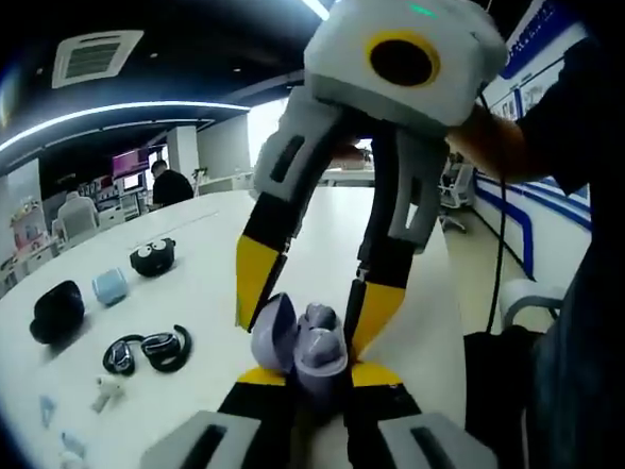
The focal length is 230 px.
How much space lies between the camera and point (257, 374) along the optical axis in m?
0.080

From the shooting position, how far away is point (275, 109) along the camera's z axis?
505.8 cm

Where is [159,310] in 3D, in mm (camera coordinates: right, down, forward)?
(-153, 71, 176)

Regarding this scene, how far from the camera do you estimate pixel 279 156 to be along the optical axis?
0.104 m

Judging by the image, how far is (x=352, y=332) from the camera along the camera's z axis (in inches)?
4.00

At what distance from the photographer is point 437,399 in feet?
0.271

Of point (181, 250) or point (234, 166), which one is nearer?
point (181, 250)

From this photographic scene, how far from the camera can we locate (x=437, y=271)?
213mm

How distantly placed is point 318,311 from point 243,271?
4.0cm

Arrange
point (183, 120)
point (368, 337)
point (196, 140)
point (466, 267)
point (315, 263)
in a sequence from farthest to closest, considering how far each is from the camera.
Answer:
point (196, 140), point (183, 120), point (466, 267), point (315, 263), point (368, 337)

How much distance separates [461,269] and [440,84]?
195.6 cm

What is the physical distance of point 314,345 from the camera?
79mm

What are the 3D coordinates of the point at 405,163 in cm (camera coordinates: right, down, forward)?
(4.7, -3.7, 10.4)

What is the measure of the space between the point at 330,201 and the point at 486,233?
2.826 metres

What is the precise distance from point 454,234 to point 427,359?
9.147ft

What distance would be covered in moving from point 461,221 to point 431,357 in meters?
3.468

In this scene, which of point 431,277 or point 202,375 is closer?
point 202,375

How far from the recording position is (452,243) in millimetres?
2099

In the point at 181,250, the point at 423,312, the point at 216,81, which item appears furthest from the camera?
the point at 216,81

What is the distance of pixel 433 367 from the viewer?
0.343 feet

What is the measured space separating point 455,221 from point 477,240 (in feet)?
1.403

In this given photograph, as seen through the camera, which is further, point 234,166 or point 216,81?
point 234,166

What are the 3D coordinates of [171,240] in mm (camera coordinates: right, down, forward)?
(-206, 5, 283)
